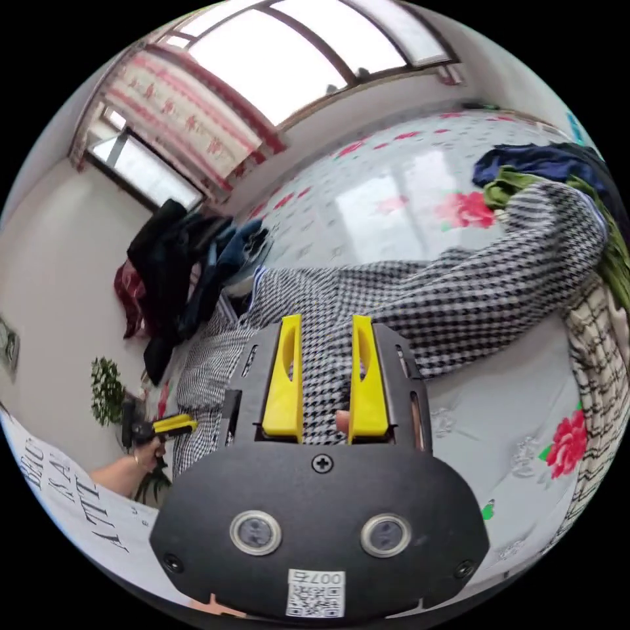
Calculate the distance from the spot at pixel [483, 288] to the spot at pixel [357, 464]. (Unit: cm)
roughly 26.5 centimeters
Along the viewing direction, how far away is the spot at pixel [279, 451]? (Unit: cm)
roughly 4.7 centimeters
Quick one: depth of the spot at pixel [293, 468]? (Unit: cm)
roughly 4.3 centimeters
